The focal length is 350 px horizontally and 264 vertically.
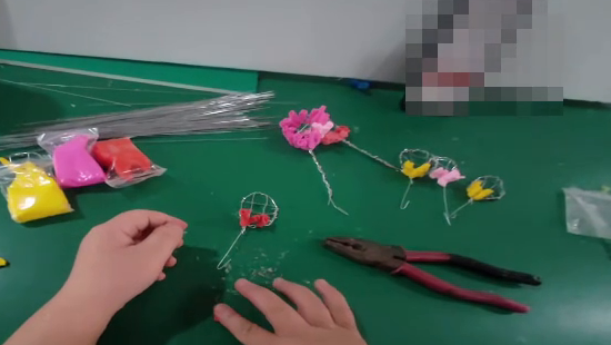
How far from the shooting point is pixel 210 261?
29.5 centimetres

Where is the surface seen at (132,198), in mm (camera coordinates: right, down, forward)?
(-165, 26, 323)

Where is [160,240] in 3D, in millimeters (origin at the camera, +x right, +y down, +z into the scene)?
(-98, 58, 225)

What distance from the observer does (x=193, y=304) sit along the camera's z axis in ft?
0.835

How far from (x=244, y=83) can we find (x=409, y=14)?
0.793 ft

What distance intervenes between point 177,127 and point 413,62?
328 mm

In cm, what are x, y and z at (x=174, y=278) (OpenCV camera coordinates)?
(-10.9, 11.5, 27.0)

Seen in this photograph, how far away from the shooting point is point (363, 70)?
558mm

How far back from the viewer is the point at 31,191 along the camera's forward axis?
0.274m

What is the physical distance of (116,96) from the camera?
0.424 metres

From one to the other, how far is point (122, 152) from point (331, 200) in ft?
0.735

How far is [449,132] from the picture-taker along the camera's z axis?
555 millimetres

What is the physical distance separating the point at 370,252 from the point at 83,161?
11.57 inches

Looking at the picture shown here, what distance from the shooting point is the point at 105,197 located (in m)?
0.314

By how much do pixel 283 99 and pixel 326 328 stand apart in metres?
0.376

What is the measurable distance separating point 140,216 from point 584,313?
44.5 cm

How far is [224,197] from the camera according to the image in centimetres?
35.8

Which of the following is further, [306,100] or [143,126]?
[306,100]

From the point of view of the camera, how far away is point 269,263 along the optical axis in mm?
314
